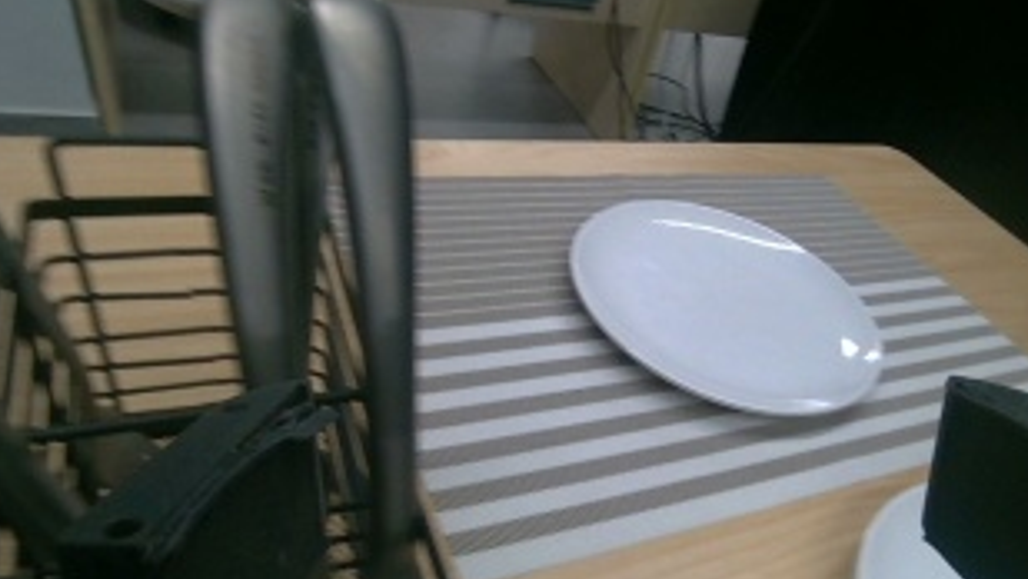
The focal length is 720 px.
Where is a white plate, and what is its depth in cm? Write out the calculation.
Position in the image: (713, 297)
Edges: (575, 248), (881, 370)
Span in the image = √((881 - 575)² + (370 - 248)²) = 329 px
Real span ≈ 19.9 cm
Depth = focal length · real span / span in the image = 720 · 19.9 / 329 = 43.6 cm
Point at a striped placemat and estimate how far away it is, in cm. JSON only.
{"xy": [583, 464], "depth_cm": 34.7}
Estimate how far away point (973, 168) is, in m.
1.439
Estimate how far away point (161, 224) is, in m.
0.399
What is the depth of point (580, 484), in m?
0.337
